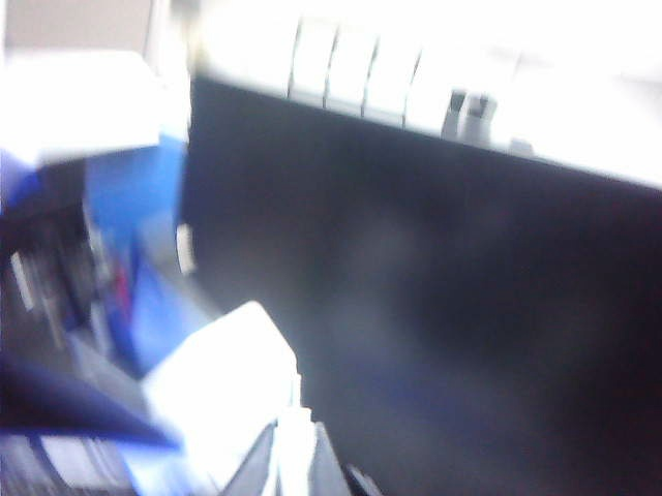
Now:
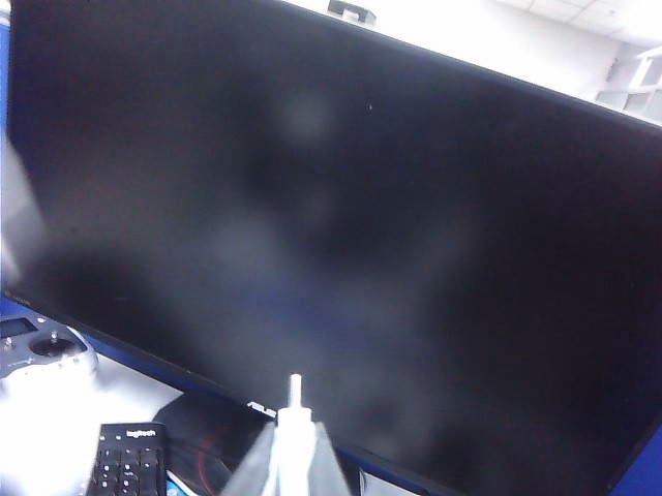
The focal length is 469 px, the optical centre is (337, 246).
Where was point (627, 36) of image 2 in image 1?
out of view
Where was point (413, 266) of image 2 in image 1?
[516, 349]
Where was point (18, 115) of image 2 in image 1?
[187, 212]
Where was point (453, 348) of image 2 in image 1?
[563, 439]
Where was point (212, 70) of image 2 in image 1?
[334, 175]
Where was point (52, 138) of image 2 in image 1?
[210, 230]
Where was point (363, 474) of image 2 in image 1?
out of view
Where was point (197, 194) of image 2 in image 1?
[318, 276]
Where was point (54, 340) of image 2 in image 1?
hidden
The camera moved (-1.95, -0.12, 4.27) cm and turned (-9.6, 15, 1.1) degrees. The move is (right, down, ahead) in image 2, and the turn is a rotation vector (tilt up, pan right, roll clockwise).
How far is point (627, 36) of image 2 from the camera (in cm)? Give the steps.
Same point in image 1: out of view, so can't triangulate
Estimated depth ≈ 422.5 cm
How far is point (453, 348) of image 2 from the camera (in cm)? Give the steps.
Same point in image 1: (563, 439)
Lens distortion: small
Without the rotation = (563, 439) rotated by (9.6, -15, -1.1) degrees = (421, 338)
Shift in x = 421 − 453 = -32 px
Pixels from centre = 421 − 337 = 84 px
Depth = (focal length × move right − pixels from centre × move ahead) ÷ shift = (469 × (-1.95) − 84 × 4.27) ÷ (-32) = (-914.55 − 358.68) ÷ (-32) = -1273.23 ÷ (-32) = 39.8 cm
